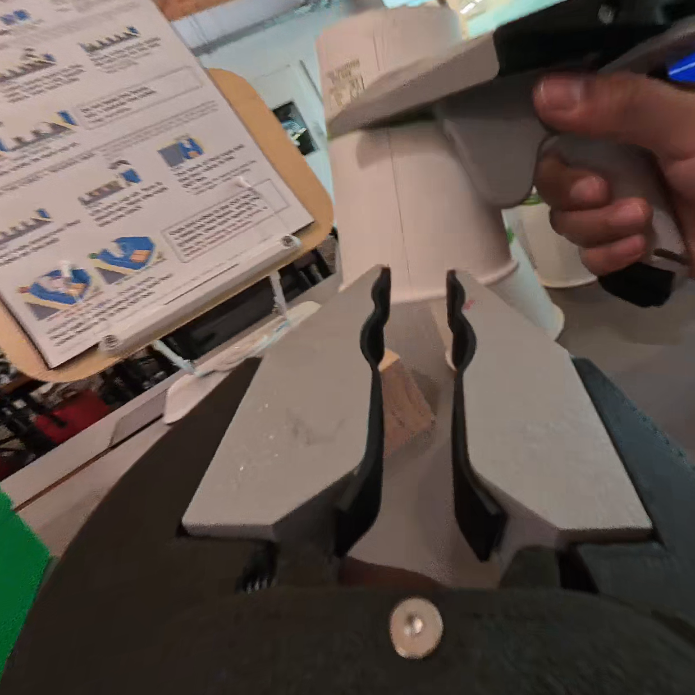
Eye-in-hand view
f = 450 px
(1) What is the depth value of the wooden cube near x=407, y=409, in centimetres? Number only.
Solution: 27.3
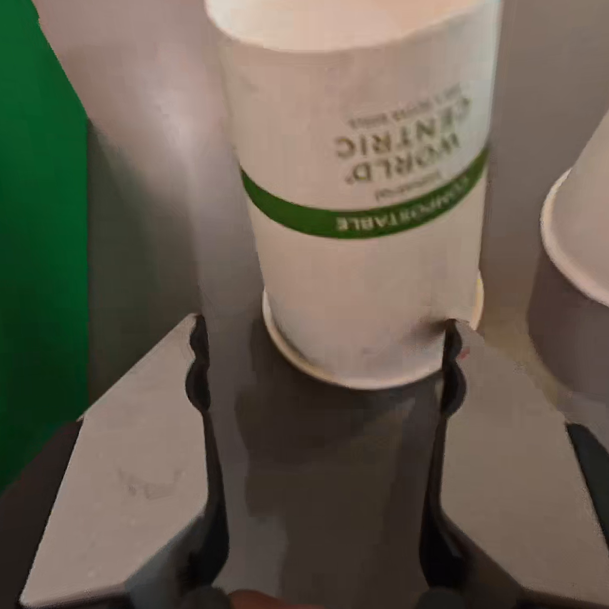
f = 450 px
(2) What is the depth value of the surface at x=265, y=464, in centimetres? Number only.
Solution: 16.0
